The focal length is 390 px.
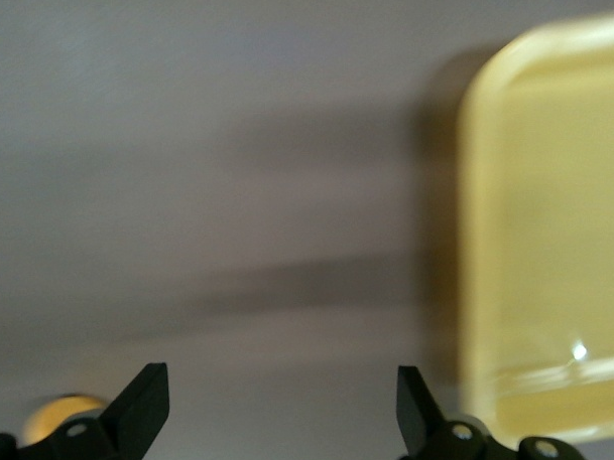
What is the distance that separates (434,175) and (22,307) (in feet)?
0.829

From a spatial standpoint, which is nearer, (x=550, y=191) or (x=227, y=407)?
(x=550, y=191)

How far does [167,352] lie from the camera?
24.8 centimetres

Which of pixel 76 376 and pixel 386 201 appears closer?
pixel 386 201

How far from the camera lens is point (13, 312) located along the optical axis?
23.1 centimetres

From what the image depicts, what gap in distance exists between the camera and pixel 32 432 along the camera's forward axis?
10.17 inches

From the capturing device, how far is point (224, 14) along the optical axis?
18.8 cm

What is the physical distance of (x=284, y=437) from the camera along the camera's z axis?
0.277m

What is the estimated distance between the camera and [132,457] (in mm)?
119

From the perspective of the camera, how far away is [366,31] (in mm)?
194

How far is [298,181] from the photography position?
0.217 meters

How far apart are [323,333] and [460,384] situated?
10.9 centimetres

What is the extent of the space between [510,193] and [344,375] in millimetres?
157

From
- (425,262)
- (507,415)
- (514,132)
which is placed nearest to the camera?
(514,132)

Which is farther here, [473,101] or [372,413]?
[372,413]

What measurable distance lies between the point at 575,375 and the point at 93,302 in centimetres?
33.0

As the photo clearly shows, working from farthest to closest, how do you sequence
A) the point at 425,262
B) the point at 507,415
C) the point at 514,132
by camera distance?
the point at 507,415 > the point at 425,262 > the point at 514,132

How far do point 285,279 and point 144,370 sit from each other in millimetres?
109

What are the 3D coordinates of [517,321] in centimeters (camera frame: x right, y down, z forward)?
(14.2, 6.2, 25.8)

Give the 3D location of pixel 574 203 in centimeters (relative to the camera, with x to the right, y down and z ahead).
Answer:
(16.2, -1.6, 23.2)

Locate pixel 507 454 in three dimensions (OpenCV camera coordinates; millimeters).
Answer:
(53, 59, 101)

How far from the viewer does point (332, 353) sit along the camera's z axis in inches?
10.09

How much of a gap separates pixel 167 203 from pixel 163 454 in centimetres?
18.6
